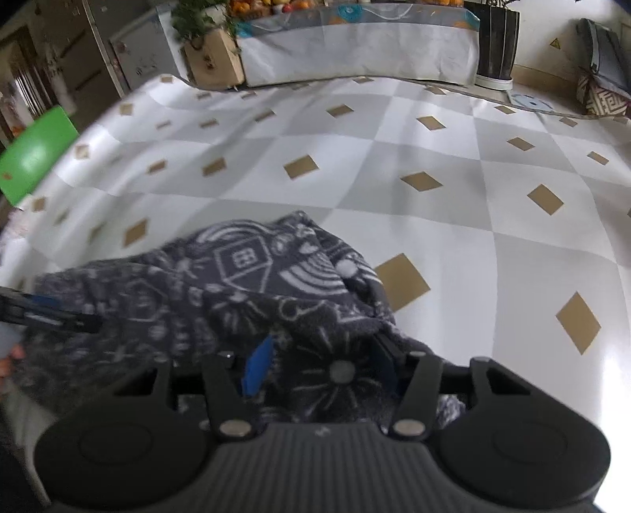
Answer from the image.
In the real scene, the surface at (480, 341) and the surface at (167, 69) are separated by 1.895 meters, point to point.
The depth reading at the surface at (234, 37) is 1.128 meters.
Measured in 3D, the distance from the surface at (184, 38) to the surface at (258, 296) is 1.765 meters.
